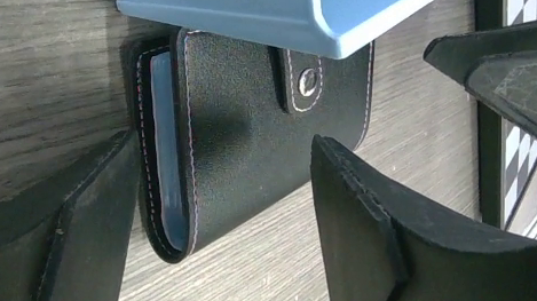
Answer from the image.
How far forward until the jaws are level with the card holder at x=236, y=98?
0.013 meters
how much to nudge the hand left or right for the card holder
right by 0.005 meters
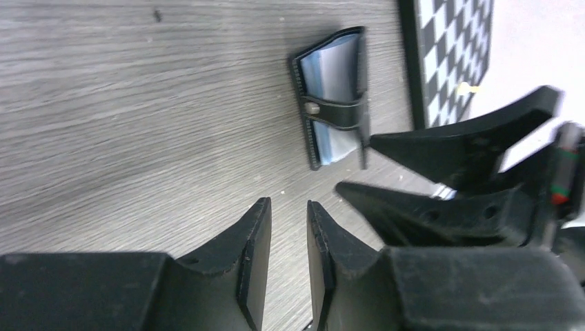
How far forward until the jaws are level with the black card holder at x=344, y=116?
0.092 meters
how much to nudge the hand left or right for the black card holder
right by 0.043 meters
